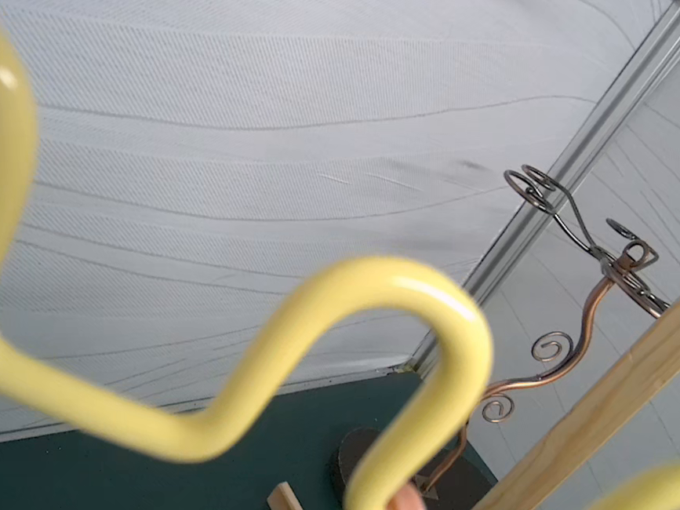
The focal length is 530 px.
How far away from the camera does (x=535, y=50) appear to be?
48.9cm

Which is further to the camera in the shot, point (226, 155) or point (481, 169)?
point (481, 169)

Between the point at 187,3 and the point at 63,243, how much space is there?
0.17m

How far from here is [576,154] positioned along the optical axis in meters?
0.63

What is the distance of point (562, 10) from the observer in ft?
1.55

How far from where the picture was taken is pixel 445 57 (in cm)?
43.3

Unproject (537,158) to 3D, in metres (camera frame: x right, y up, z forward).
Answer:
(0.227, 0.104, 0.616)

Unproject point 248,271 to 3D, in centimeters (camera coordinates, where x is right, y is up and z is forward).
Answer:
(-8.4, -1.4, 47.6)

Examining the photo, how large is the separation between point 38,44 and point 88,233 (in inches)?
4.98

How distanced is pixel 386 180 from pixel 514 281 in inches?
11.45

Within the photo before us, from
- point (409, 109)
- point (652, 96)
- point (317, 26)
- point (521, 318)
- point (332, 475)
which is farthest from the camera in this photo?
point (521, 318)

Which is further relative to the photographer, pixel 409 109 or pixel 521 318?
pixel 521 318

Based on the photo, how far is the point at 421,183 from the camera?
0.53 metres

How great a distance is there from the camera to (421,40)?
40.9cm

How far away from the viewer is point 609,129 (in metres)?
0.61

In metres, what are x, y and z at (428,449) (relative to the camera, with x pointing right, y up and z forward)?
(0.013, -0.028, 0.081)

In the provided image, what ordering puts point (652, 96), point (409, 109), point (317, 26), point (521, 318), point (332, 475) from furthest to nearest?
point (521, 318) > point (652, 96) > point (332, 475) > point (409, 109) > point (317, 26)

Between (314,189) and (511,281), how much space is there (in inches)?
14.22

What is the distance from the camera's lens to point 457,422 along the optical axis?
0.08 metres

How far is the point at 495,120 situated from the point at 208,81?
0.994 feet

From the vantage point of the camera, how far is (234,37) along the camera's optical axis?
327mm

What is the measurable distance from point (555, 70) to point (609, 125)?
0.14 m

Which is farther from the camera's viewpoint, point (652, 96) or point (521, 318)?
point (521, 318)
